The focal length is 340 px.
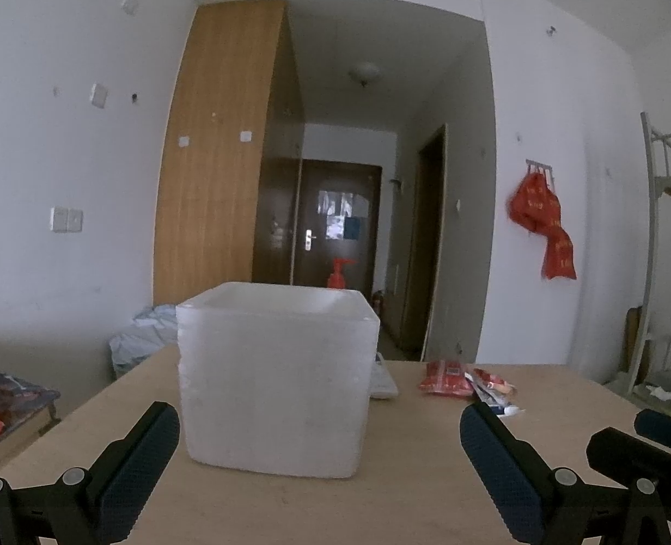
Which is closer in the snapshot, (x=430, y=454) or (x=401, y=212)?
(x=430, y=454)

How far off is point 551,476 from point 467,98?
247.0 cm

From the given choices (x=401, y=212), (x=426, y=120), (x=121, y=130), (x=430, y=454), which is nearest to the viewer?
(x=430, y=454)

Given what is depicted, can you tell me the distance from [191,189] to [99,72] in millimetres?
859

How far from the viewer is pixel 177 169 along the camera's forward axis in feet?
5.458

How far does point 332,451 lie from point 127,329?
150.6cm

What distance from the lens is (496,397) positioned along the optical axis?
460mm

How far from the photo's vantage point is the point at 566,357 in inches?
69.02

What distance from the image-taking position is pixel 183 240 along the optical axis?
5.583ft

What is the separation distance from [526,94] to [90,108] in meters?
2.257

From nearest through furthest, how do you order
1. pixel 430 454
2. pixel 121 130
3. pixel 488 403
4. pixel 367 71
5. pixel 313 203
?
1. pixel 430 454
2. pixel 488 403
3. pixel 121 130
4. pixel 367 71
5. pixel 313 203

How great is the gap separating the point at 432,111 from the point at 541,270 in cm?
181.8

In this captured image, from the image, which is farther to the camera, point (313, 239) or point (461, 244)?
point (313, 239)

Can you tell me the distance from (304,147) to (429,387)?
408.9 cm

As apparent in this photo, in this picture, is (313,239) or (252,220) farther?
(313,239)

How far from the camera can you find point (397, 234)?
3843 millimetres

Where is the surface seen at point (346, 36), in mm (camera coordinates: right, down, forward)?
(108, -1795, 2075)

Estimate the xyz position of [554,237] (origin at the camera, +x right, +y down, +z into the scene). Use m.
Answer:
(1.250, -0.229, 1.615)

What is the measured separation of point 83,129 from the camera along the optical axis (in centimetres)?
93.1

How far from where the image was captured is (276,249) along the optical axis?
2.595 metres

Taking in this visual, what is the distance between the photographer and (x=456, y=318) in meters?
2.064

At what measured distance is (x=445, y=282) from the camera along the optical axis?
2298 mm

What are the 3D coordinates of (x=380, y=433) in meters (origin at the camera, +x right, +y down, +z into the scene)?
(0.057, 0.195, 0.373)
